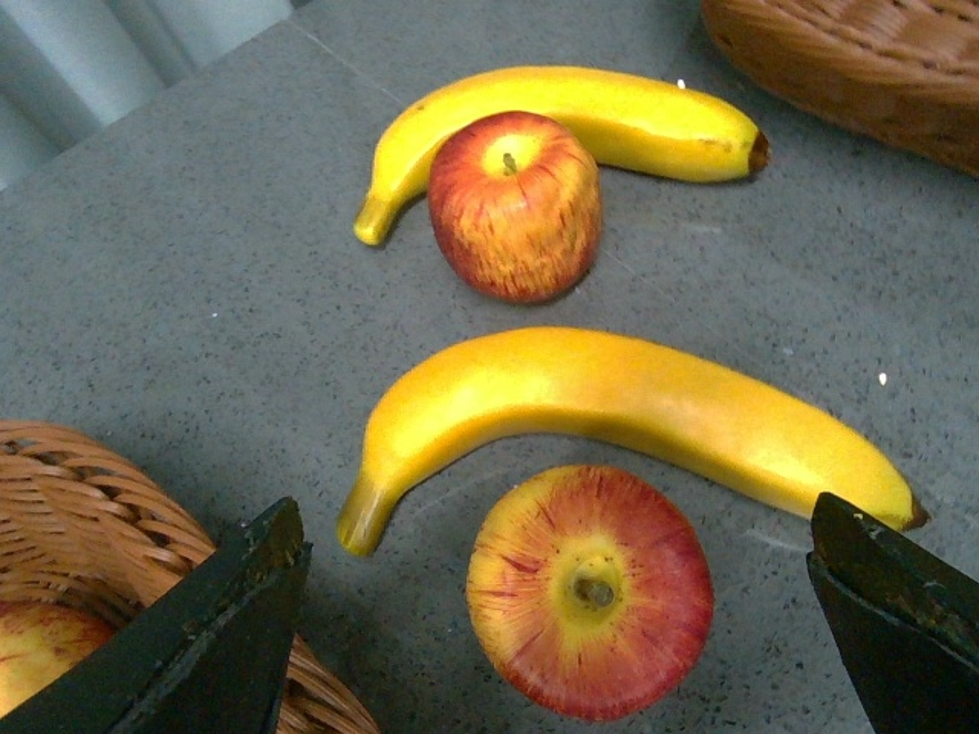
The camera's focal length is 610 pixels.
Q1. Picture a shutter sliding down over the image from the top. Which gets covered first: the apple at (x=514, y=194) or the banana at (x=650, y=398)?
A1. the apple

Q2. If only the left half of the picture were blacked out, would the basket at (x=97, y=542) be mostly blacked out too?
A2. yes

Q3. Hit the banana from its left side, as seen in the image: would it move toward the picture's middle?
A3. no

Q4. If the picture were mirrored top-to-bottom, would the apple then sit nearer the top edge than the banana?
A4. no

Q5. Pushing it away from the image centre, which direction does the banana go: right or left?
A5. right

